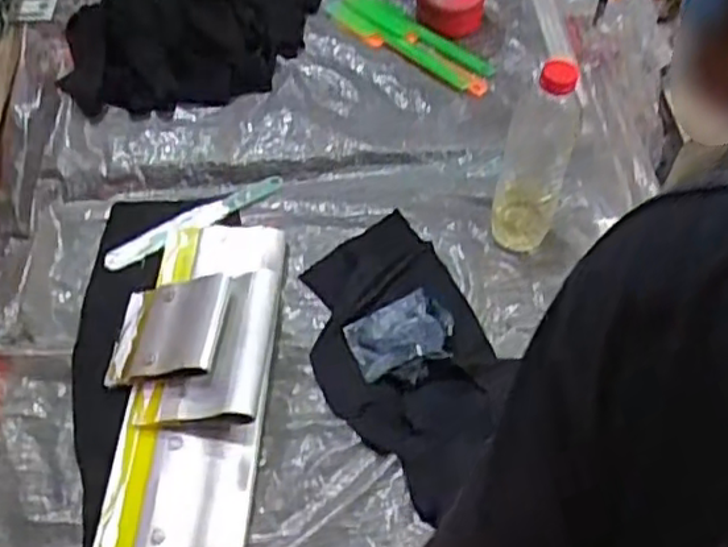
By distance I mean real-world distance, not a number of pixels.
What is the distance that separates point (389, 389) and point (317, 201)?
9.77 inches

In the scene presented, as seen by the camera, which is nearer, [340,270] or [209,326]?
[209,326]

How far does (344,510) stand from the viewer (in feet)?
2.211

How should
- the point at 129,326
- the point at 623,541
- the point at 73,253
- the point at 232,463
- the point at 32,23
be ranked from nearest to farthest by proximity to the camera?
the point at 623,541, the point at 232,463, the point at 129,326, the point at 73,253, the point at 32,23

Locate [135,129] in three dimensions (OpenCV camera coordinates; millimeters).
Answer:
(-283, -178, 963)

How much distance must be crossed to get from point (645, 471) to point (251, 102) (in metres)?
0.752

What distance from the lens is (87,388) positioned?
2.582 ft

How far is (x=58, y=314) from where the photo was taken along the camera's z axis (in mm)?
815

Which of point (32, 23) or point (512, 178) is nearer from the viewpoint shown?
point (512, 178)

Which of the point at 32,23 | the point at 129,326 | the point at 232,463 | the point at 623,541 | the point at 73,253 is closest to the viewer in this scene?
the point at 623,541

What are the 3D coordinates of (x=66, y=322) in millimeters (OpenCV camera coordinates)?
(-310, 51, 809)

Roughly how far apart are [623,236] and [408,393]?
18.43 inches

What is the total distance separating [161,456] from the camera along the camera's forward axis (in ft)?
2.320

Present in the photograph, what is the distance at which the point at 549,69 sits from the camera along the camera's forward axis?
66.3cm

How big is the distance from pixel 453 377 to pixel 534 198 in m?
0.202

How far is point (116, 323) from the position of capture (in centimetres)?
81.1

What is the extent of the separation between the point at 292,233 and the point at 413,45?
341mm

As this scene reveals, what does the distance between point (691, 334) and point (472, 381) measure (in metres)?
0.496

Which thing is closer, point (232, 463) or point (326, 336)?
point (232, 463)

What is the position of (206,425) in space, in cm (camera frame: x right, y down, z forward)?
(-14.4, 13.8, 70.9)

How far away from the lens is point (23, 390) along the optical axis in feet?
2.520

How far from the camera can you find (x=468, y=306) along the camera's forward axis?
79.9 cm

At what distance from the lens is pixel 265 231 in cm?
85.0
